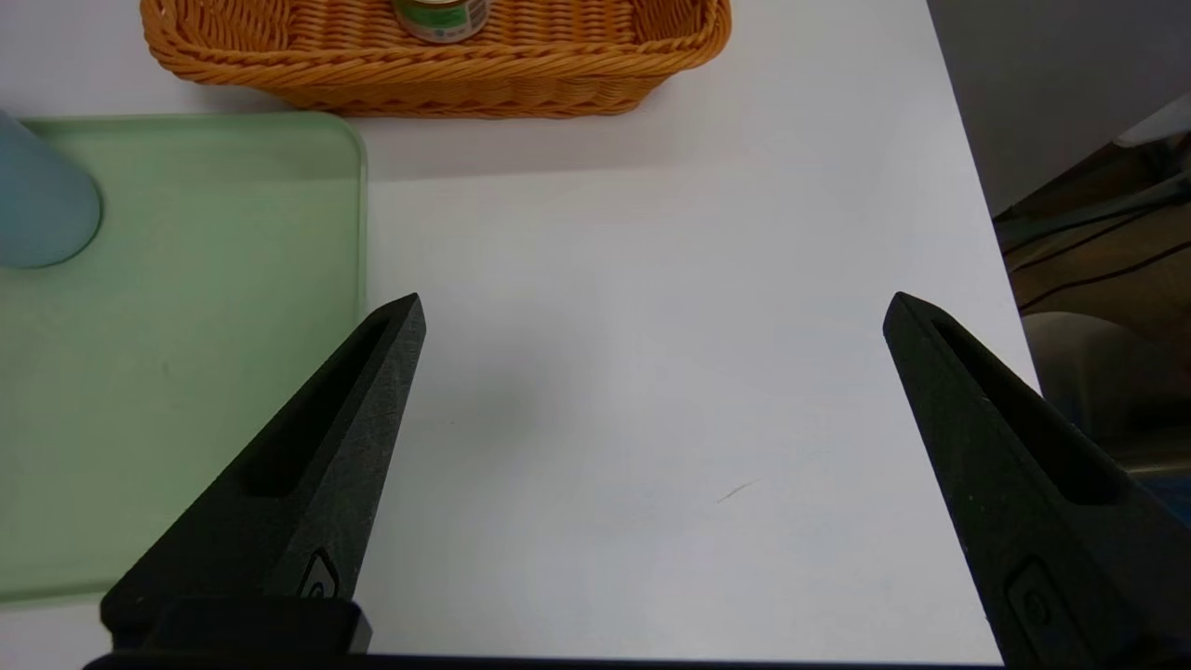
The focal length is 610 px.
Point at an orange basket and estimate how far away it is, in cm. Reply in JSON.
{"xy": [564, 59], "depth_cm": 30.5}
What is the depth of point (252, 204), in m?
0.359
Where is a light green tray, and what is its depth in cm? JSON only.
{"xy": [167, 333], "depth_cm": 33.3}
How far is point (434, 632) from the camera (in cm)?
30.2
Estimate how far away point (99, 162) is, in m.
0.359
